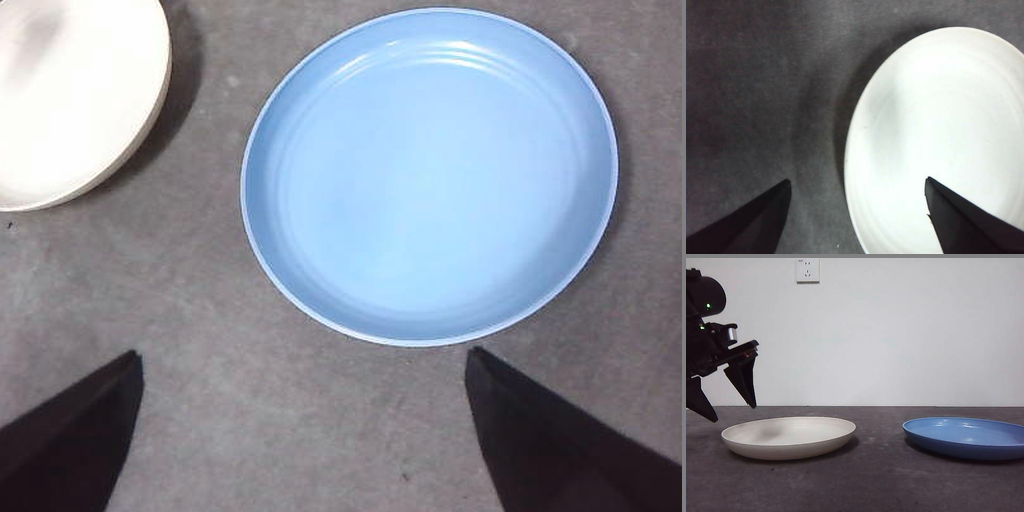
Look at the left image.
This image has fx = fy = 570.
Tell me the distance between the white plate at pixel [50, 84] and the blue plate at pixel [433, 174]. (in mm) A rough figure will do. Format: JSON

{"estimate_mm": 297}

Which one is closer up, the white plate at pixel [50, 84] or the blue plate at pixel [433, 174]? Format: JSON

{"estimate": "blue plate"}

Before I do anything, I need to know how wide the blue plate at pixel [433, 174] is. (in mm) A rough figure will do. Format: JSON

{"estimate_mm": 197}

